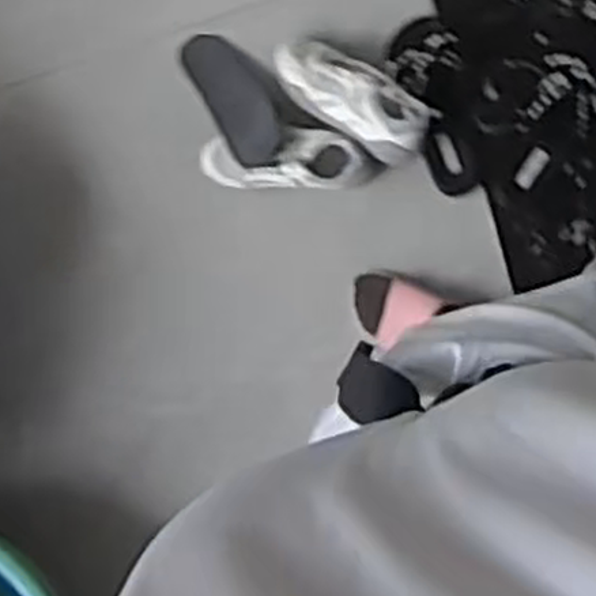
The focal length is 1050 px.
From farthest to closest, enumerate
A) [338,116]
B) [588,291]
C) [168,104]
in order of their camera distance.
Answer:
1. [168,104]
2. [338,116]
3. [588,291]

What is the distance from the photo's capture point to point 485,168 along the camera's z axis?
1435 mm

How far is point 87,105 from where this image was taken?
1639 mm

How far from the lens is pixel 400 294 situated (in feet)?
4.748

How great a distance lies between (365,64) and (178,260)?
1.460 ft

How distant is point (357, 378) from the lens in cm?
55.4

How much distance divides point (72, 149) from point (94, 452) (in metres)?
0.475

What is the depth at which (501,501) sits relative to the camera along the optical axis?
0.276 metres

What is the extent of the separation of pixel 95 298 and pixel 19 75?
1.241 ft

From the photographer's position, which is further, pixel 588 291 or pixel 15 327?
pixel 15 327

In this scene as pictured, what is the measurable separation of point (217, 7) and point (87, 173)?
324 millimetres

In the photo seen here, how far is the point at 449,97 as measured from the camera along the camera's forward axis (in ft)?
4.760

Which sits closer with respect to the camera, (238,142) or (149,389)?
(238,142)

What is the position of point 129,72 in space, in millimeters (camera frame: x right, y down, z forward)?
(-256, -344, 1620)

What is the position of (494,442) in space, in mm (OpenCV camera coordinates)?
(57, 42, 299)

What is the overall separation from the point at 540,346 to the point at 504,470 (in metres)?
0.212

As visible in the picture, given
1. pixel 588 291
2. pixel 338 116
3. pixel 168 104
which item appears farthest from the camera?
pixel 168 104

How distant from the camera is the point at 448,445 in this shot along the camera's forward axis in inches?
12.32

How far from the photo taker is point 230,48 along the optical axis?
1462 mm

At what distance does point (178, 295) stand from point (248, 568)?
1348 millimetres

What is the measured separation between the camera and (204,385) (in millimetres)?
1621

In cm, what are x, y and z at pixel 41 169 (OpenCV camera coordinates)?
(-39.5, -19.8, 164.5)

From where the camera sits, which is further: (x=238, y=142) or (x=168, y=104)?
(x=168, y=104)
